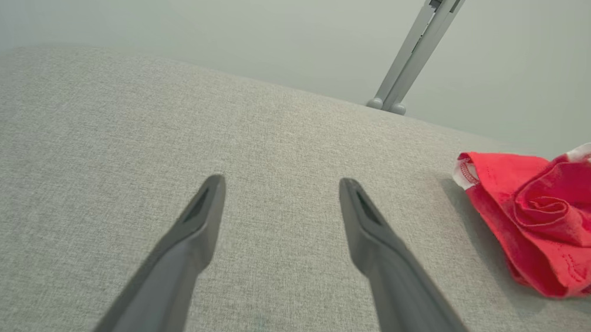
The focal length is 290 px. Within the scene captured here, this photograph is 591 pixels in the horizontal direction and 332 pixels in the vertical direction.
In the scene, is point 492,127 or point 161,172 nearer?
point 161,172

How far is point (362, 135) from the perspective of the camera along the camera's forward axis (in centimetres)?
33.9

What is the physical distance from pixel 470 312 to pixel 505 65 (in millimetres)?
666

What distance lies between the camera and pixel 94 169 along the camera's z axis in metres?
0.204

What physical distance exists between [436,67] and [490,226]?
0.535 m

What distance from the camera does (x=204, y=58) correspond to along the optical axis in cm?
63.9

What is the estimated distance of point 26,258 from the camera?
15.0 centimetres

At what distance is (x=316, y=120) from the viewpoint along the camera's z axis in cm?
33.8

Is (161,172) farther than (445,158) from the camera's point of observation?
No

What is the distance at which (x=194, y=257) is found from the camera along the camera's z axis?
0.072 meters

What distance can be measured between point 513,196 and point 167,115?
31.2 cm

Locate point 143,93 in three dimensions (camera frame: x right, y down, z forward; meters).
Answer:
(-0.158, -0.076, 0.285)

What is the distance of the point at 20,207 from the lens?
169 mm

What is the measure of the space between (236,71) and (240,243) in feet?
1.808

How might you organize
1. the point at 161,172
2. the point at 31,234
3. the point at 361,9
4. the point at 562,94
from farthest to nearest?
the point at 562,94 → the point at 361,9 → the point at 161,172 → the point at 31,234

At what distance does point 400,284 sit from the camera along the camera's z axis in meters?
0.069

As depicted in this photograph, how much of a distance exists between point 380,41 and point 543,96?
443mm

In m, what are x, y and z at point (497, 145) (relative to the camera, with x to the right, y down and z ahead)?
(0.302, -0.030, 0.443)

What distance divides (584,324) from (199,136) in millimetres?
363

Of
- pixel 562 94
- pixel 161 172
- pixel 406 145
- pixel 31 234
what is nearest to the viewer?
pixel 31 234

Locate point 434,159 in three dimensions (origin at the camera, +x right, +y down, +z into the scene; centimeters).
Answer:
(16.1, -0.7, 34.2)

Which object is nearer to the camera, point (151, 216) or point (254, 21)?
point (151, 216)

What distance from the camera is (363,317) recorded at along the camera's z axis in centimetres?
18.6
